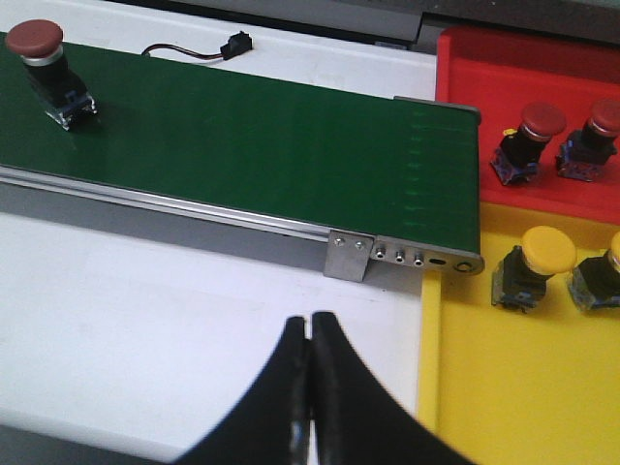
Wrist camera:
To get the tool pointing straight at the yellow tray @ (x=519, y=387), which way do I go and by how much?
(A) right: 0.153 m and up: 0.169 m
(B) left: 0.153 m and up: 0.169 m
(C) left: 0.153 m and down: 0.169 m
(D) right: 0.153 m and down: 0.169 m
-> D
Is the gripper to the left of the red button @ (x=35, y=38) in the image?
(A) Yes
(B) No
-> B
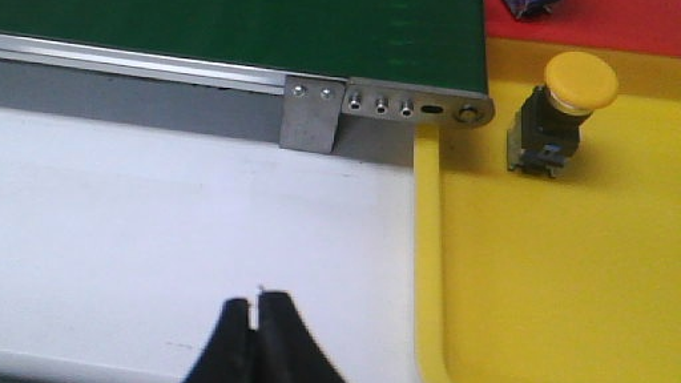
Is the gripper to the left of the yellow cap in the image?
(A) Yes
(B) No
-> A
